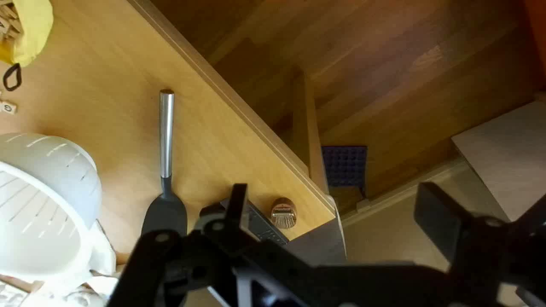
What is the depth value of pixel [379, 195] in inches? about 64.1 in
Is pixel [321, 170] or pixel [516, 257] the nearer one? pixel [516, 257]
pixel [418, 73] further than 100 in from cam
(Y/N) N
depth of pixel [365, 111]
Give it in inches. about 53.7 in
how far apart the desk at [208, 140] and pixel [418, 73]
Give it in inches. about 41.1 in
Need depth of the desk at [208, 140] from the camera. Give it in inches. about 21.7 in
